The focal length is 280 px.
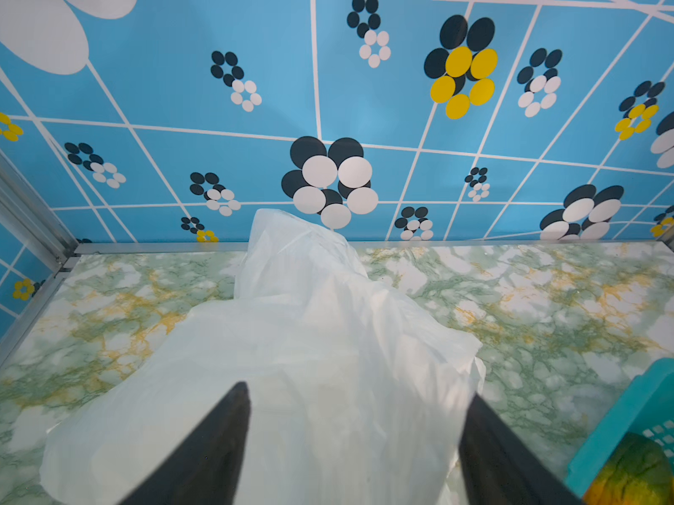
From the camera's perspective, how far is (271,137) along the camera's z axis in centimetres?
39.9

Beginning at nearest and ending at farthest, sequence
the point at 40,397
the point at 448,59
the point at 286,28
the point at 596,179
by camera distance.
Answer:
the point at 286,28 < the point at 448,59 < the point at 40,397 < the point at 596,179

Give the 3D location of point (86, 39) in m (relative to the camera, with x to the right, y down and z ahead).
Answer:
(-0.274, -0.219, 0.309)

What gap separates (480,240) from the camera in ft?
1.842

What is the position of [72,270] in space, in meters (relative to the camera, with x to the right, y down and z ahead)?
(-0.424, 0.025, 0.478)

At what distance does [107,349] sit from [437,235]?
0.545 metres

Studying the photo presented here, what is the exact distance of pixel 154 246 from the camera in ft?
1.683

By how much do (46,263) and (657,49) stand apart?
37.28 inches

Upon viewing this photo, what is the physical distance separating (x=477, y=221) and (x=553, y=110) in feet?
0.671

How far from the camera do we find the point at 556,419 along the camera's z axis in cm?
35.4

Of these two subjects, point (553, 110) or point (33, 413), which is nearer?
point (33, 413)

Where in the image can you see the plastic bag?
(321,327)

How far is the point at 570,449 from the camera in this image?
337 mm

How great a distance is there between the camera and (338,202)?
1.593ft

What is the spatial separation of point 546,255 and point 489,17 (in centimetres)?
40.0

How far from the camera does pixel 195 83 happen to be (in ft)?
1.130

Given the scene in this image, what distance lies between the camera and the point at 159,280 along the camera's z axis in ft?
1.505

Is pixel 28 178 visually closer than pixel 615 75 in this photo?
No
